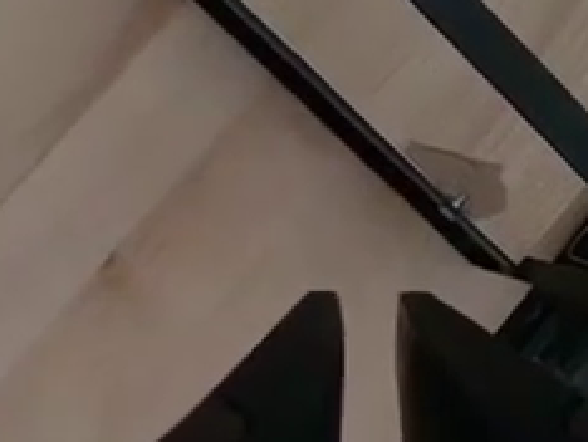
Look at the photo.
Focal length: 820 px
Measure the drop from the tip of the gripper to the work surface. about 9.7 in
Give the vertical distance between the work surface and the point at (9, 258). about 0.0 in
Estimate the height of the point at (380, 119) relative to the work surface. about 1.6 in
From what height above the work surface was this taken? about 13.8 in
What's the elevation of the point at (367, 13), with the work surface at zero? about 1.6 in
